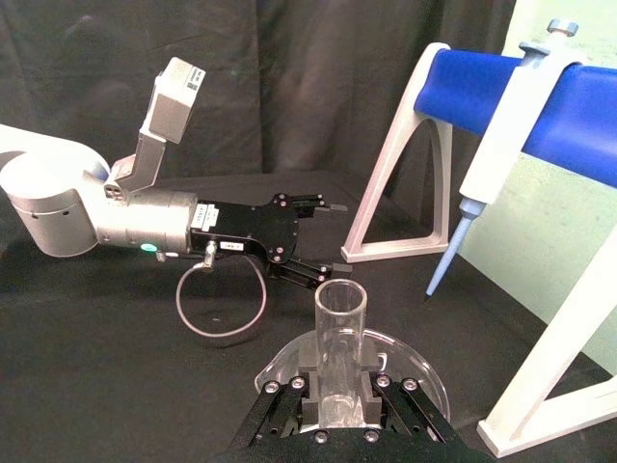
Pixel x=413, y=141 has a depth from the camera of eighty-four centimetres.
Pixel x=153, y=348 has a depth from the camera of thirty-six centimetres.
Pixel x=236, y=348 has a depth from the camera of thirty-seven centimetres.
Pixel x=175, y=394 has a depth from the camera of thirty-two centimetres.
Pixel x=122, y=235 has a depth from the camera of thirty-three centimetres.
Pixel x=97, y=21 has a depth from the camera of fifty-nine centimetres.
From the lens, pixel x=24, y=340 is about thirty-six centimetres away.
The distance separating pixel x=24, y=340 and pixel x=236, y=348 is roughly twenty centimetres.
